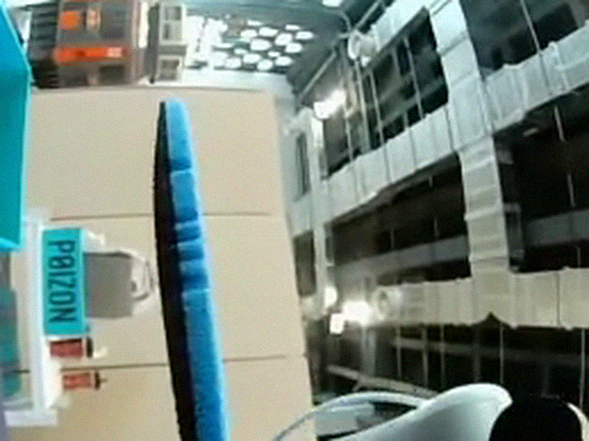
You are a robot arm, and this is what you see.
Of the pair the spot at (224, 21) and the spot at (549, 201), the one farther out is the spot at (224, 21).
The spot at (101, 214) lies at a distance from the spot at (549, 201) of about thirteen feet.
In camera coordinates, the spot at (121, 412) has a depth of six feet.
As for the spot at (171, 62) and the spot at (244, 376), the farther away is the spot at (171, 62).
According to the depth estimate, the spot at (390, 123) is twenty feet from the camera.
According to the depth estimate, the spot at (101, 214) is eight feet from the camera.
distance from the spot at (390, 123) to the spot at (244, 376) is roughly sixteen feet
